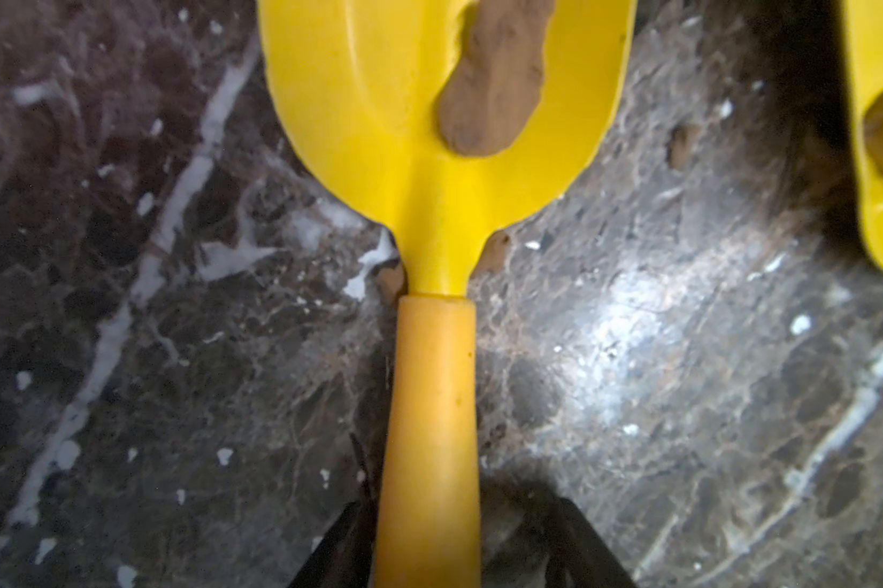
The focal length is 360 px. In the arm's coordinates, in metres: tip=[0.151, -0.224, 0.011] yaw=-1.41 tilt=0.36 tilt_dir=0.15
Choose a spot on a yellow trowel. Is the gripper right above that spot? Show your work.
Yellow trowel: pixel (431, 233)
Going straight down, the gripper lands at: (453, 514)
Error right in the image ≈ -0.004 m
Error up in the image ≈ 0.068 m
Image right, in the arm's axes = (cos(yaw), sin(yaw)) = (cos(-1.41), sin(-1.41)) = (0.160, -0.987)
Image up, in the arm's axes = (-sin(yaw), cos(yaw)) = (0.987, 0.160)
Move = error right · image right + error up · image up = -0.004 · (0.160, -0.987) + 0.068 · (0.987, 0.160) = (0.066, 0.015) m
New position = tip + move = (0.151, -0.224) + (0.066, 0.015) = (0.217, -0.209) m
Distance to move = √(0.066² + 0.015²) = 0.068 m
Lined up (within 0.02 m)? 0.068 ≥ 0.02, so no
